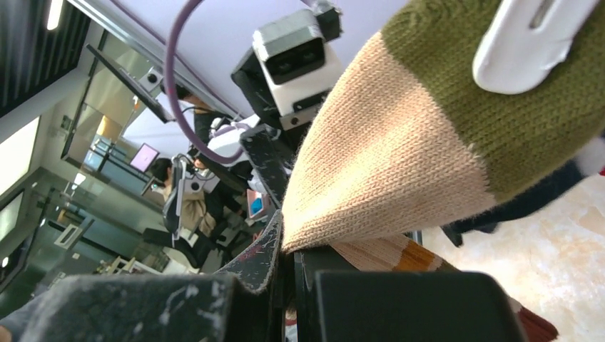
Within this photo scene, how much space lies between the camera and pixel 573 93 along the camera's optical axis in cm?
7.7

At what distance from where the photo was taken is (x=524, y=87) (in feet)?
0.258

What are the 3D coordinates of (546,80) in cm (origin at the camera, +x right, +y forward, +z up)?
(6.3, 7.8, 2.4)

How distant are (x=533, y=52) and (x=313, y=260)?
0.254 ft

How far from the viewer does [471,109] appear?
0.082 m

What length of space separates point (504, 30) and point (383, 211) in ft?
0.181

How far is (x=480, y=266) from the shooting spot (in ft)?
1.523

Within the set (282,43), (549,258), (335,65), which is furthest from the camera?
(549,258)

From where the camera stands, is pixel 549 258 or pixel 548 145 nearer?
pixel 548 145

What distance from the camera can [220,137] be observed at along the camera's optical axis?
51.0cm

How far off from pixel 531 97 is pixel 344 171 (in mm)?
53

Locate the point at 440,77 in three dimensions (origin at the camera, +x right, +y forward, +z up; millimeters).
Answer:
(38, 84, 26)

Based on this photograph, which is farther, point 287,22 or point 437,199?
point 287,22

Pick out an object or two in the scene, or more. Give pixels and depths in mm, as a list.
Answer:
- beige sock (386,163): 90 mm
- white clip (528,39): 75 mm

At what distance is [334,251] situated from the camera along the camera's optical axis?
92 mm

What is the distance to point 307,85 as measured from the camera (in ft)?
0.764

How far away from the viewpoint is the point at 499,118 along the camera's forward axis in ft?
0.267

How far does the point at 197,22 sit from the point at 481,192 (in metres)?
0.761
